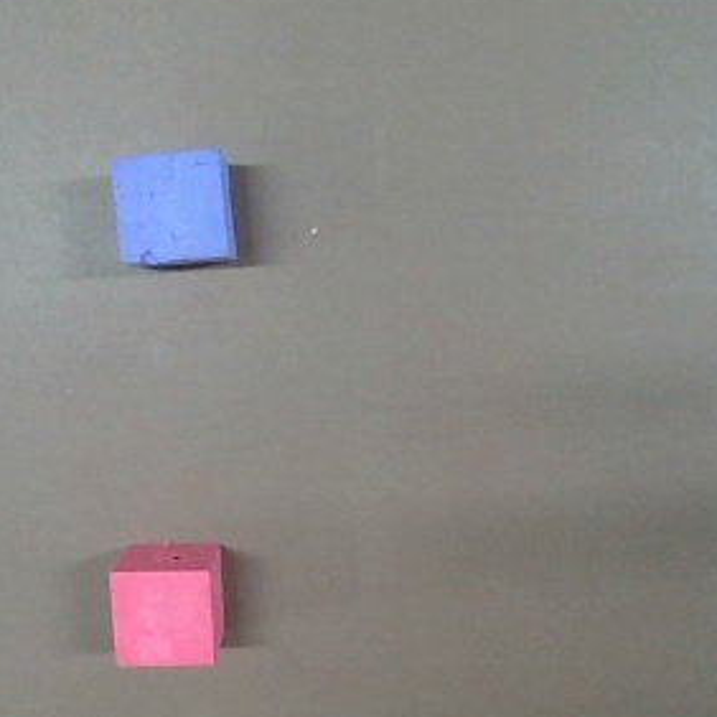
> If I'm looking through this camera, how far away is the red-pink cube at (166,603)? Report lengths in inches. Reply in plain English.
The red-pink cube at (166,603) sits 23.1 inches from the camera.
> Does a 4 inches opening suffice to grasp the purple-blue cube at (176,207) across its width?
yes
> How wide do my fingers need to spread to hold the red-pink cube at (166,603)? Report lengths in inches. Reply in plain English.
The breadth of the red-pink cube at (166,603) is about 2.7 inches.
> what is distance of the purple-blue cube at (176,207) to the camera
Report lengths in inches. Reply in plain English.
The scene depth at the purple-blue cube at (176,207) is 21.6 inches.
